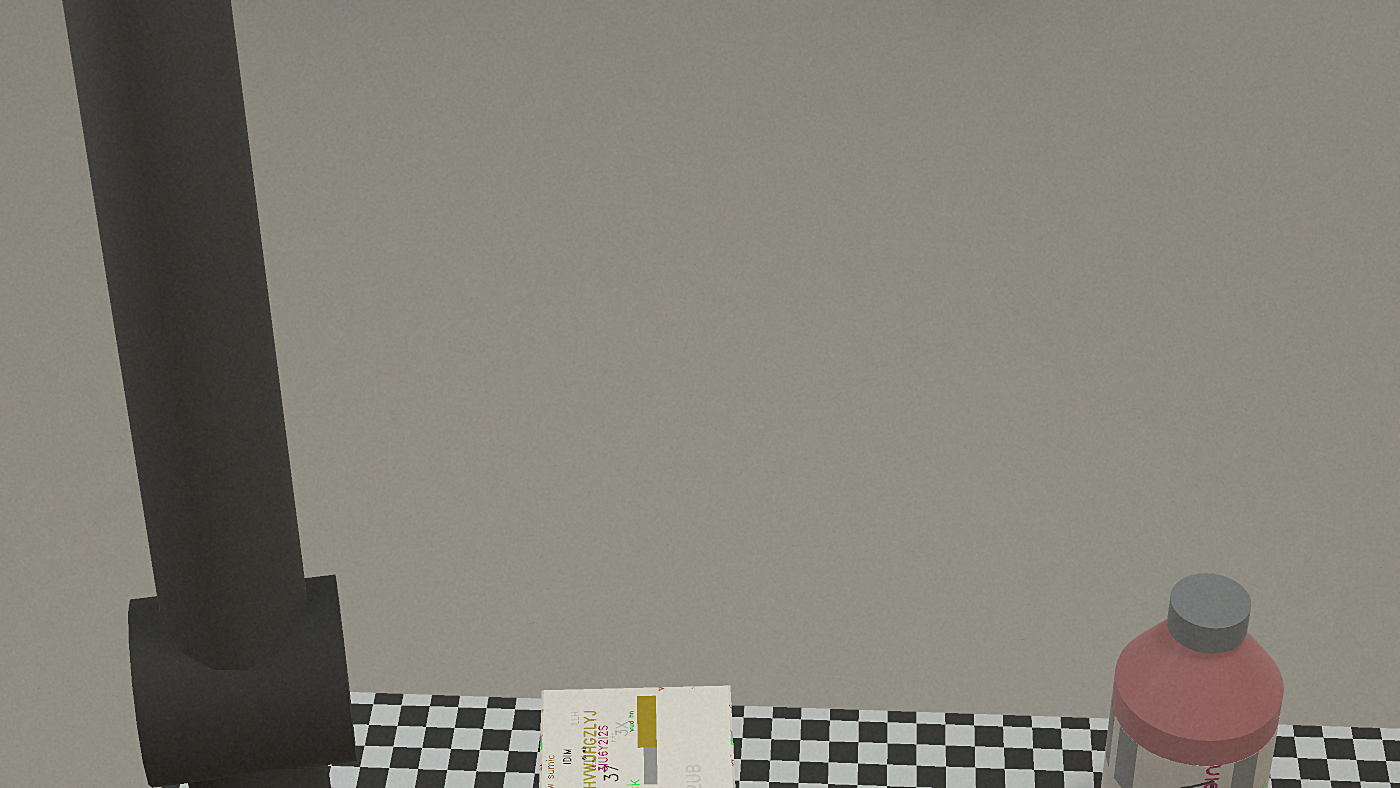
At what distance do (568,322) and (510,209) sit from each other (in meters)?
0.185

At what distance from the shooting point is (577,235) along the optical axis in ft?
8.522

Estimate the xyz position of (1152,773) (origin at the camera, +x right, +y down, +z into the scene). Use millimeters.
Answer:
(173, 145, 1067)

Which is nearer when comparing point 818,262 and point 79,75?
point 79,75

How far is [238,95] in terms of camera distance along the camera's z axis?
852 mm

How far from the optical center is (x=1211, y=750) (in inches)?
41.35

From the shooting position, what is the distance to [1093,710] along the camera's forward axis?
211.6cm

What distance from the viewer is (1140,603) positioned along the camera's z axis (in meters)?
2.206

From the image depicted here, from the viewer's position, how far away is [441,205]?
2.637 m

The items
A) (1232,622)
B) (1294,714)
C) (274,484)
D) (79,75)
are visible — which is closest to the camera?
(79,75)

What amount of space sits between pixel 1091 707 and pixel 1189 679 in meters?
1.085

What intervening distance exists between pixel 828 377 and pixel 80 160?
0.788m

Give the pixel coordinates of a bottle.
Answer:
[1195,696]

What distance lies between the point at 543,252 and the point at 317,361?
0.249m

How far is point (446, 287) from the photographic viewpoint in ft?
8.323

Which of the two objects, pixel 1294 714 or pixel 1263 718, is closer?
pixel 1263 718

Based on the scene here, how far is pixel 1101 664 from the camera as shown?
2154 millimetres

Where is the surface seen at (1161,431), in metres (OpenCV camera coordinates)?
(0.391, 0.032, 2.370)
